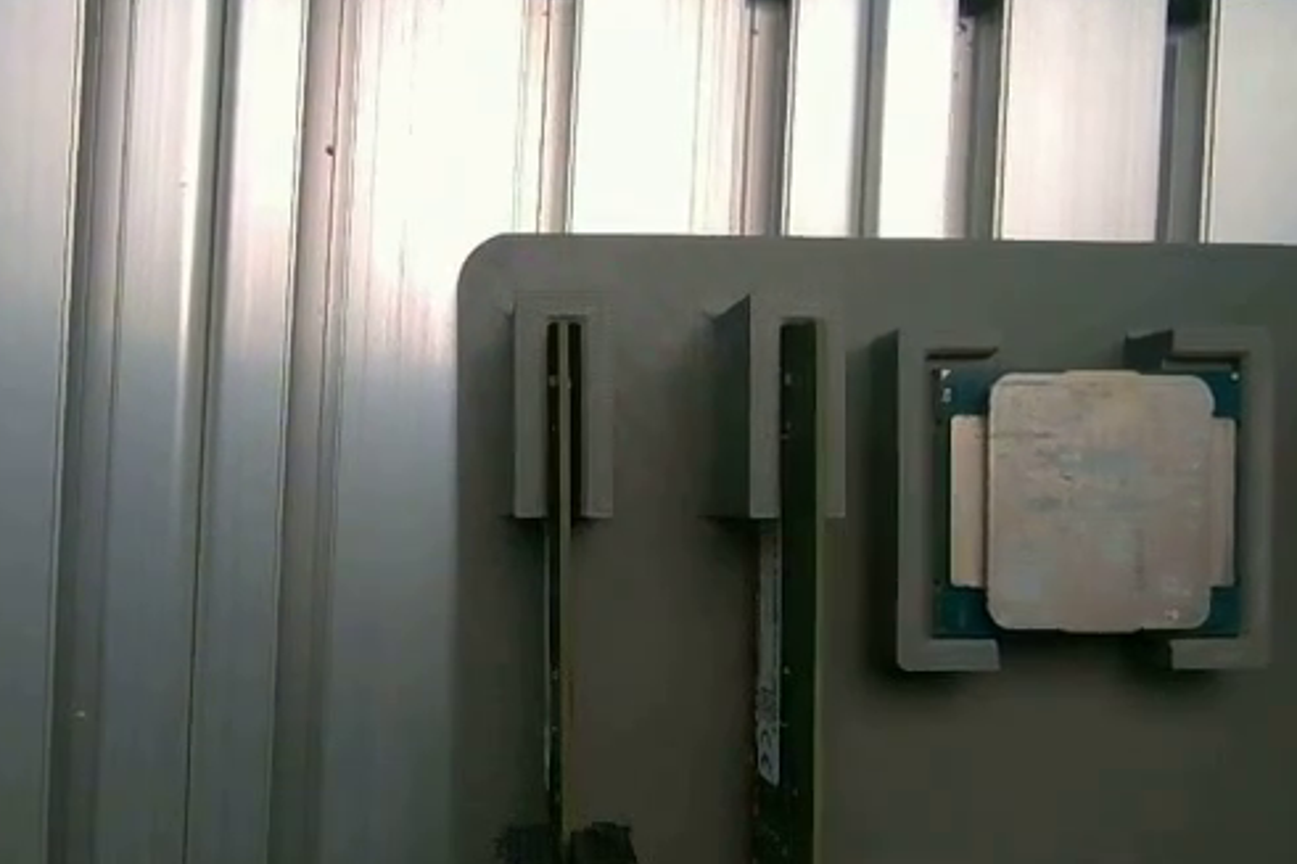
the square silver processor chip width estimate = 3.9 cm
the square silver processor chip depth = 17.1 cm
